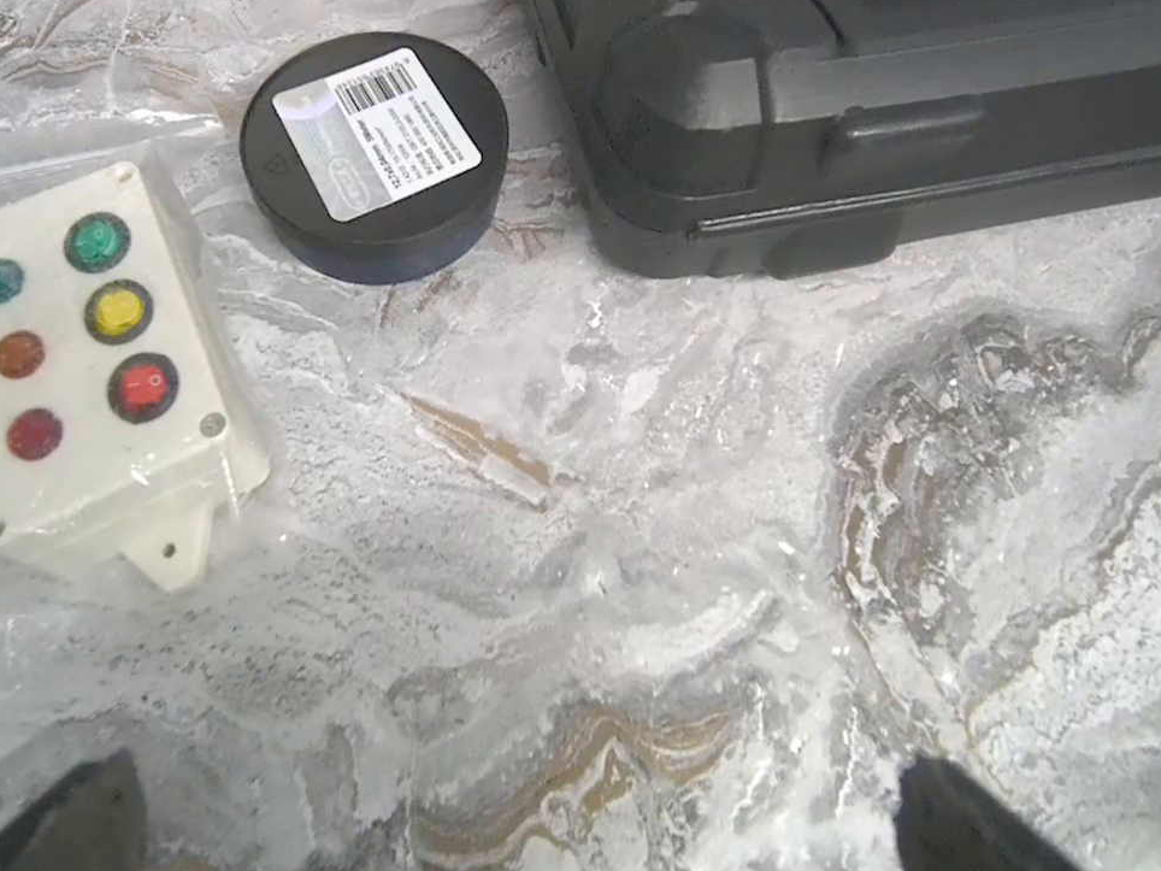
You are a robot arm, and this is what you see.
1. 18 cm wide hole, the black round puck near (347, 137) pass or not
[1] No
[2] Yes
2
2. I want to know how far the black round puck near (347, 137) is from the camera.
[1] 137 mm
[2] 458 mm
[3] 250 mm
3
